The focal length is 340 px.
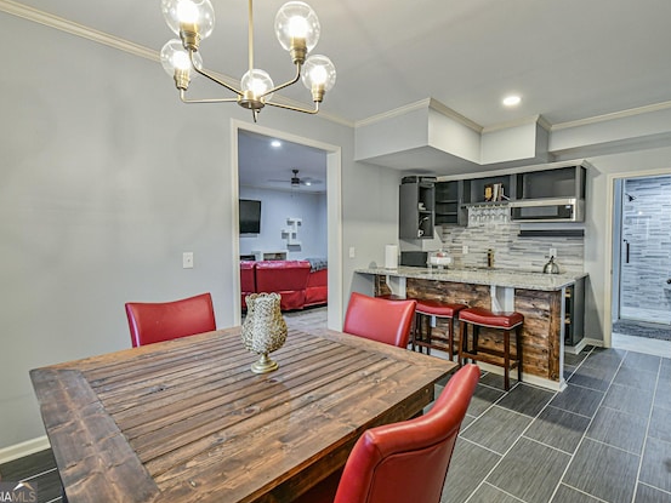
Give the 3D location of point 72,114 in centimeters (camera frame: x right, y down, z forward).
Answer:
(-165, -86, 222)

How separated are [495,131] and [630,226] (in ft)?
11.0

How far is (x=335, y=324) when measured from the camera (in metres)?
3.97

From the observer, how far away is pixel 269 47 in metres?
2.43

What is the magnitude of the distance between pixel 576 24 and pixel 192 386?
2.88m

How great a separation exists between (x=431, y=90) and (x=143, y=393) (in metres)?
3.05

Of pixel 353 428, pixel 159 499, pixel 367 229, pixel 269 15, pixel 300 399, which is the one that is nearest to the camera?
pixel 159 499

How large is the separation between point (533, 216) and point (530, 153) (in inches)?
33.2

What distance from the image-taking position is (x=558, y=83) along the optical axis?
2.82 m

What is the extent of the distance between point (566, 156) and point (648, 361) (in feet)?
8.12

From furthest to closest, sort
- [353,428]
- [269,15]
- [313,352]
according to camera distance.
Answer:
[269,15] > [313,352] > [353,428]

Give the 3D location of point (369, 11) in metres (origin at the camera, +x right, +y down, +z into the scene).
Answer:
(0.20, -1.41, 2.00)

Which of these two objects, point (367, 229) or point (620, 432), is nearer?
point (620, 432)

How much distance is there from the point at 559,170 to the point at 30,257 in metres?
5.02

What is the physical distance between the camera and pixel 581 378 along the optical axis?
3.10 m

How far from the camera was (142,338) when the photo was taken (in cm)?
187

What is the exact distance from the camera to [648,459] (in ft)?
6.44

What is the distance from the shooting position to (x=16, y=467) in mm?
2044

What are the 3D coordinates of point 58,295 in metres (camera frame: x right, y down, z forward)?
(-1.72, 0.27, 2.21)

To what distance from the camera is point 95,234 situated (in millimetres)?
2313

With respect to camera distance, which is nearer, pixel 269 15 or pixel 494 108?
pixel 269 15

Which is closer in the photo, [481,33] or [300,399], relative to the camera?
[300,399]

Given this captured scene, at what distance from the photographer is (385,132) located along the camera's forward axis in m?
3.67
